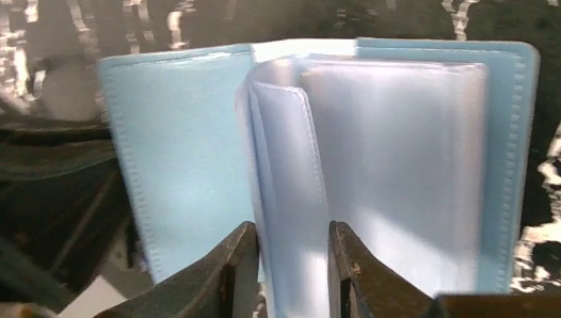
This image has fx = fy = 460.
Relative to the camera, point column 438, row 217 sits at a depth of 15 centimeters.
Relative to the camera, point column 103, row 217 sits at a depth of 19 centimeters.
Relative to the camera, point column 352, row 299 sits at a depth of 8 centimeters.
